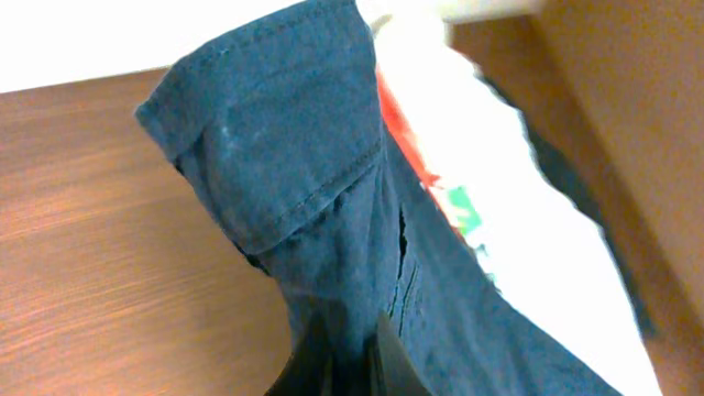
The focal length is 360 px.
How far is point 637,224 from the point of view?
1.484 ft

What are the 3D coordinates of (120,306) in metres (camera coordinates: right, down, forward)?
(-0.200, 0.096, 0.310)

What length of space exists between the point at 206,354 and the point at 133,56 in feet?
1.00

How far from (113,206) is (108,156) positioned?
0.169 feet

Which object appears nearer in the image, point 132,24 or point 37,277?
point 37,277

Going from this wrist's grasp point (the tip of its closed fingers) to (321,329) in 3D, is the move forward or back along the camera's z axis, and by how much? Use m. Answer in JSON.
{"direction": "back", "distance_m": 0.018}

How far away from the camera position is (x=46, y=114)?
1.134 feet

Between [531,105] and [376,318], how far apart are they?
486 mm

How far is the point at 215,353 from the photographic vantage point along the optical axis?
31.4 cm

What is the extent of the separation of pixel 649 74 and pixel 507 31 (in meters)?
0.18

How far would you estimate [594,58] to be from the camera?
478mm

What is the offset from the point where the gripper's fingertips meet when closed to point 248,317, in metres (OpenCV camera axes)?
(-0.093, 0.076, 0.233)

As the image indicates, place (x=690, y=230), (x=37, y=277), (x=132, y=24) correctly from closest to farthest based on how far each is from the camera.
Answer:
(x=37, y=277) → (x=132, y=24) → (x=690, y=230)

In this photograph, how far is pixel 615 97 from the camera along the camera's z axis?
0.47 metres

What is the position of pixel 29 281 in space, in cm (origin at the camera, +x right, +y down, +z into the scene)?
(-27.3, 7.2, 30.2)

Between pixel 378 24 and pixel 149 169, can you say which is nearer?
pixel 149 169

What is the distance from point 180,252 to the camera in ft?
1.09

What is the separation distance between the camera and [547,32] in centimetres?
52.3

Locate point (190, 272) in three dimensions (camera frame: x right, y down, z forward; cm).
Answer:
(-14.6, 7.0, 33.0)

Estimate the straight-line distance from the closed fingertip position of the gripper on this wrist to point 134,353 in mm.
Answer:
292

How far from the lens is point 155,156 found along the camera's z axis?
13.91 inches

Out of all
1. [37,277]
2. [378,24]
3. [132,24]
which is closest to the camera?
[37,277]

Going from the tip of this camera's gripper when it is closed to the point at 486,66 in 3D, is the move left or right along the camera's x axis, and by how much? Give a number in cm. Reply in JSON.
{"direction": "right", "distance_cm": 18.7}

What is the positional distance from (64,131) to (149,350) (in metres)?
0.23

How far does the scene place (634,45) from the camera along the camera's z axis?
43.5 cm

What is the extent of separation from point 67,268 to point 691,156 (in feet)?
2.17

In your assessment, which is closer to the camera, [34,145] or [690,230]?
[34,145]
